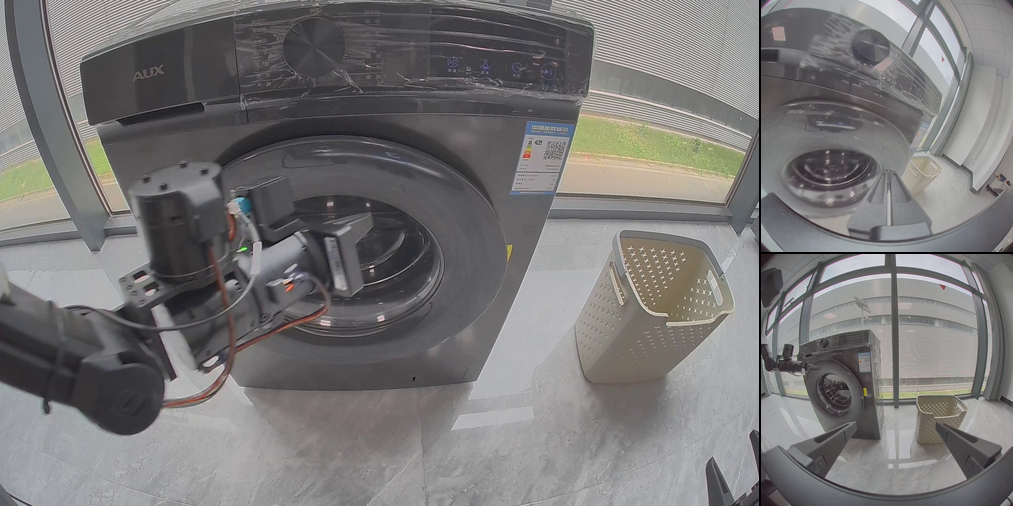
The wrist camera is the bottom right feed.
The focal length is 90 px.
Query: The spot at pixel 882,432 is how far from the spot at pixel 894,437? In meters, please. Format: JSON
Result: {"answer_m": 0.121}
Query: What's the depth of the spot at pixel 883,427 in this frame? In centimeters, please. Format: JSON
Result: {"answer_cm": 79.5}
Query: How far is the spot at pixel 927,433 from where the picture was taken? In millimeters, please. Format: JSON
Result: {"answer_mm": 518}
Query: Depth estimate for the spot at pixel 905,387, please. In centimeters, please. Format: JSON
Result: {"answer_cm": 115.1}
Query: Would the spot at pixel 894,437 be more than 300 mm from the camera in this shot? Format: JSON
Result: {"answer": true}
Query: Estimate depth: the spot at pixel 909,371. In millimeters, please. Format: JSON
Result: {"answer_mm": 1076}
